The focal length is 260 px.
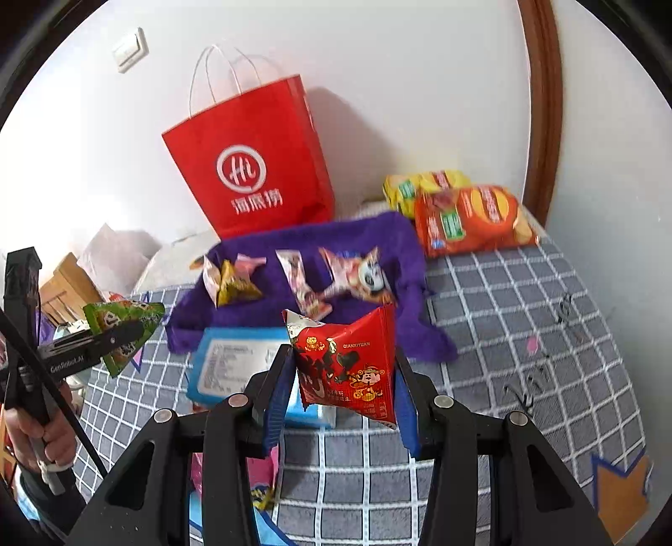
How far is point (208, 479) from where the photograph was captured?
4.2cm

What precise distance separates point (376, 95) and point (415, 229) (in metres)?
0.257

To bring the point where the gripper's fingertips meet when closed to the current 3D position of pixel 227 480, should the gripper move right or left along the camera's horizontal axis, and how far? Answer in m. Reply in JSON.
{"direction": "left", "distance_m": 0.028}

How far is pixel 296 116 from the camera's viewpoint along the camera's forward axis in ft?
0.973

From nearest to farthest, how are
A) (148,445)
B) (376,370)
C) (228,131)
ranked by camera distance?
(148,445)
(376,370)
(228,131)

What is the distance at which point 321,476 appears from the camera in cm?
19.5

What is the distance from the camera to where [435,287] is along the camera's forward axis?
12.46 inches

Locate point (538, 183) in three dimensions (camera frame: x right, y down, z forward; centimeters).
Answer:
(44.7, -23.3, 42.7)

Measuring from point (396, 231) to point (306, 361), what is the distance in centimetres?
29.1

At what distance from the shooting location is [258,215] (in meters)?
0.423

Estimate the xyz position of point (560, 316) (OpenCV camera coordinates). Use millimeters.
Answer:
(280, 39, 240)

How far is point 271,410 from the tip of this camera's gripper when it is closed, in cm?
5.8

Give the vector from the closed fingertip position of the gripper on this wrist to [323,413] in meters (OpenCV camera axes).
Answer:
(-0.016, 0.069, 0.065)

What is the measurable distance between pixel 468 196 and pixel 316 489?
1.348ft

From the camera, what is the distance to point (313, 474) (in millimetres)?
198

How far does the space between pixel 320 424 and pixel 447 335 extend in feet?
0.532

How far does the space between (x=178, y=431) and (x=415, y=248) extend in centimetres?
31.1

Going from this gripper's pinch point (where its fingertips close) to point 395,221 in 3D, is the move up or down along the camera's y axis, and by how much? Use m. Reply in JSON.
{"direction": "up", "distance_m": 0.132}

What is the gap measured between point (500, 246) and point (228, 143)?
434 mm

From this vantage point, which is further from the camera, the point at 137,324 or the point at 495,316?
the point at 495,316

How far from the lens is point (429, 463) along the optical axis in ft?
0.607

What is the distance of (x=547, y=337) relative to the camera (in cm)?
22.9

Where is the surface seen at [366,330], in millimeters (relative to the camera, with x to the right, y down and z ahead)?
(9, 16, 95)

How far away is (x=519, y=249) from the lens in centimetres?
32.7

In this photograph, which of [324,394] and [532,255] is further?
[532,255]

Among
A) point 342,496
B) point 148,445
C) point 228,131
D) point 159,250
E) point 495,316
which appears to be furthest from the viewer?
point 159,250

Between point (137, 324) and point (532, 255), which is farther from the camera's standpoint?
point (532, 255)
